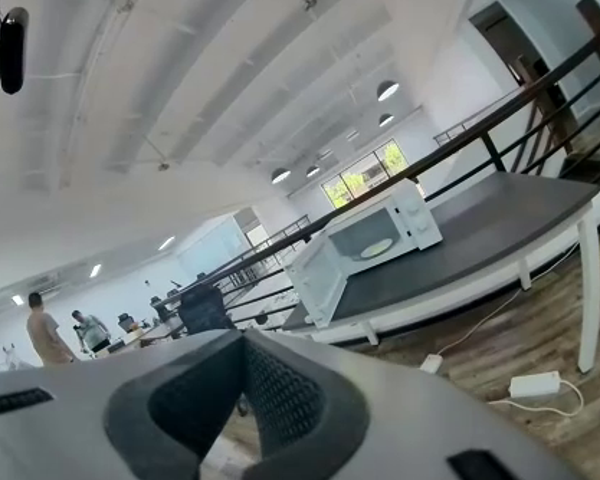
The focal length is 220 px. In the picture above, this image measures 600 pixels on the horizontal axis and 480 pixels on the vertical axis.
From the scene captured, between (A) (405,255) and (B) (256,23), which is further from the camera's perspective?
(B) (256,23)

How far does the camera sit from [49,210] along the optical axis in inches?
79.86

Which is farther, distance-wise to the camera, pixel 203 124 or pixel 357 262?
pixel 203 124

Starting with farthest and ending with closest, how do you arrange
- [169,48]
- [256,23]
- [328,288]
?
[256,23]
[169,48]
[328,288]

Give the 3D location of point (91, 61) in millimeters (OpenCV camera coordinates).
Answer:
(-1901, -1769, 1066)

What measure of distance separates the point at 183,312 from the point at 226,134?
451.2cm

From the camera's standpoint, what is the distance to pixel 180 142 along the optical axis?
13.664 feet

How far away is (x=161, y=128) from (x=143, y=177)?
1215 mm

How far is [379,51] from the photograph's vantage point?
14.719 ft

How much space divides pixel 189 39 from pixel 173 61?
1.264ft

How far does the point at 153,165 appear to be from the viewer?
13.179 ft

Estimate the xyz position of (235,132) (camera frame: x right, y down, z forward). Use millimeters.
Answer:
(-1571, -2772, 5014)

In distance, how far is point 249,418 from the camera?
1399mm

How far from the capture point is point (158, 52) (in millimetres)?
1853

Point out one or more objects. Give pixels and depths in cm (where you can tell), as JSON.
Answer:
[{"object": "white microwave", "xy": [370, 240], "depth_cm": 115.9}, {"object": "dark-topped table", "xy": [508, 226]}]

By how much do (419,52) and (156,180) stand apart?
6681 mm

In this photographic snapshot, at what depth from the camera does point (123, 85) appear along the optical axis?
188.3 centimetres

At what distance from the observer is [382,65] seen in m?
5.203
